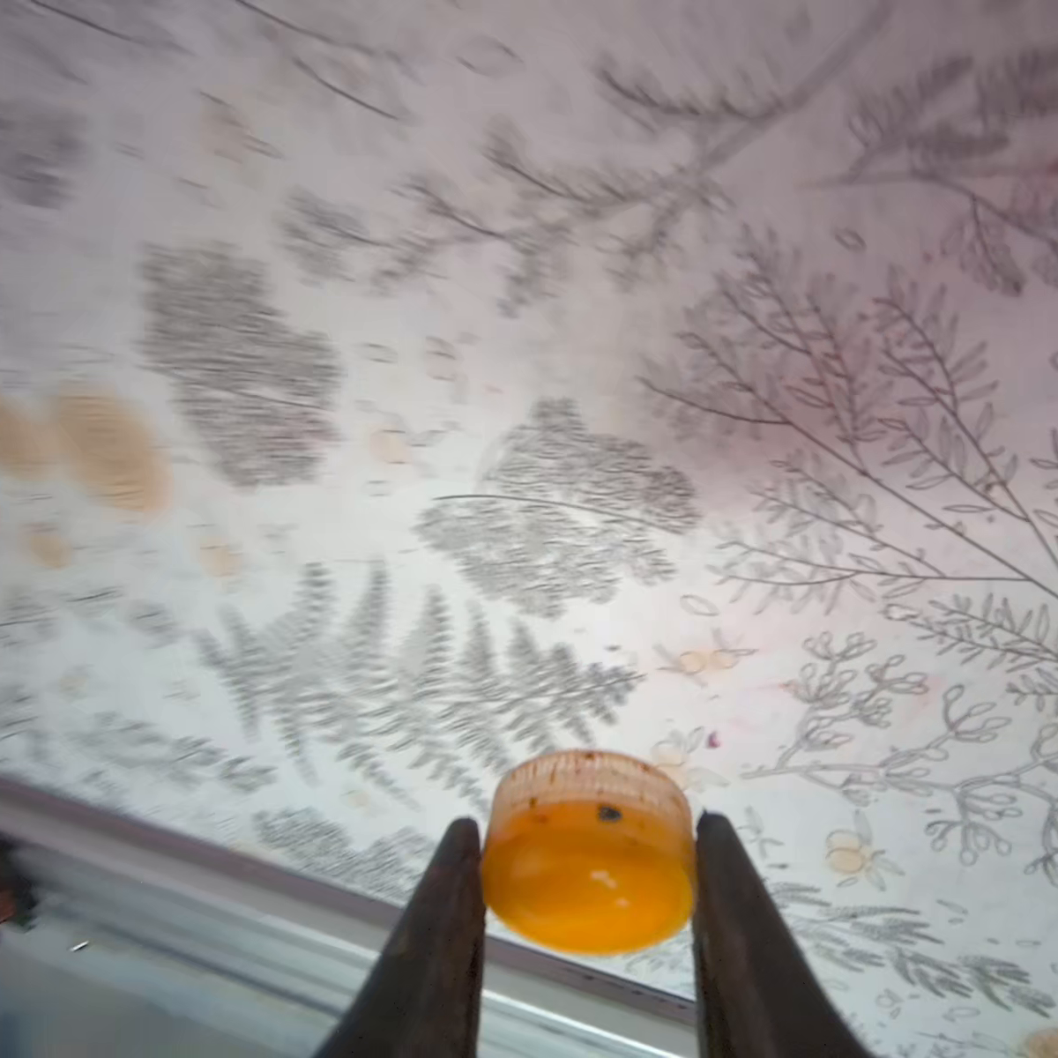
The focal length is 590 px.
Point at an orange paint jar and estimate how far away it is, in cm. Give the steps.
Pixel: (592, 831)
Edge pixels: (484, 853), (694, 853)
Apparent size = 694 - 484 = 210 px
Physical size: about 2.9 cm
Depth = focal length * physical size / apparent size = 590 * 2.9 / 210 = 8.1 cm
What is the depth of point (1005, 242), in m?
0.11
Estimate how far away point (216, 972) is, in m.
0.31
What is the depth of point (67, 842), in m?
0.26
